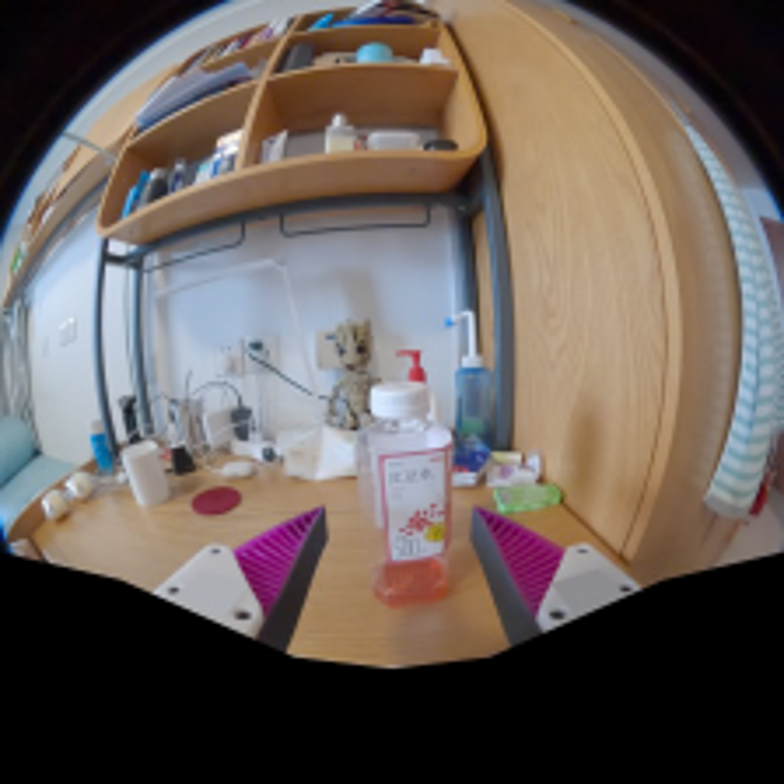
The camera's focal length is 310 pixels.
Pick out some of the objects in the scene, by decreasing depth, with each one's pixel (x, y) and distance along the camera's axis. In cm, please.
- blue bottle: [474, 386], 59.2 cm
- Groot figurine: [351, 400], 56.3 cm
- dark red round coaster: [218, 498], 39.6 cm
- green plastic packet: [526, 495], 36.1 cm
- white cup: [141, 463], 33.2 cm
- clear plastic bottle: [404, 460], 18.9 cm

